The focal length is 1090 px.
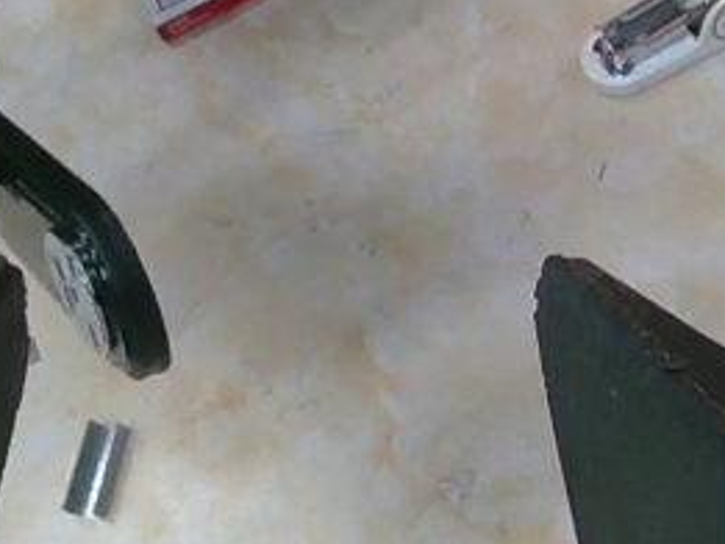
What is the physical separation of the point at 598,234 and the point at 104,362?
0.610ft

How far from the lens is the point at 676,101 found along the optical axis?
38.1 centimetres

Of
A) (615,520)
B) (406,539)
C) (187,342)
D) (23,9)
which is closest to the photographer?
(615,520)

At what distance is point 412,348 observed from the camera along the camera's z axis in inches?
14.72

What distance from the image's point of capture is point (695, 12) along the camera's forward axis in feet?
1.221

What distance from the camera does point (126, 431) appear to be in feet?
1.294

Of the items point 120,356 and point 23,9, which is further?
point 23,9

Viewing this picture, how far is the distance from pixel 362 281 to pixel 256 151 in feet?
0.252

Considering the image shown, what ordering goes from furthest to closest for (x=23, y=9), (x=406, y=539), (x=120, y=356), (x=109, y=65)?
(x=23, y=9)
(x=109, y=65)
(x=406, y=539)
(x=120, y=356)

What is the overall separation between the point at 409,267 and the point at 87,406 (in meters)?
0.129

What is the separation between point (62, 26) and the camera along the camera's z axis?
49.8cm

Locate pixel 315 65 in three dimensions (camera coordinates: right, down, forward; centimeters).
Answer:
(-1.9, -8.5, 44.0)

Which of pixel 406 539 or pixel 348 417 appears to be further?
pixel 348 417

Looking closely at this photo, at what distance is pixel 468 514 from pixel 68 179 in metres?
0.177

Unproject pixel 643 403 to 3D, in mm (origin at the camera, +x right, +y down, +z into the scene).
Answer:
(27, 13, 110)

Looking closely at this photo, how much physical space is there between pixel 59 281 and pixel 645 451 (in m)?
0.155

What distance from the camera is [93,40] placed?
0.488 metres

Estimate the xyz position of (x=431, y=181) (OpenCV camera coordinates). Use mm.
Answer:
(25, -33, 399)

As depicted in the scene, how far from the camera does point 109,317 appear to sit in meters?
0.213

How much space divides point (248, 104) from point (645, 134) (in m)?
0.160

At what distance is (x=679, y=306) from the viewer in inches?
13.82

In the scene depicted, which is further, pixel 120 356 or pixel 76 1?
pixel 76 1

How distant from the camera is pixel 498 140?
398 mm
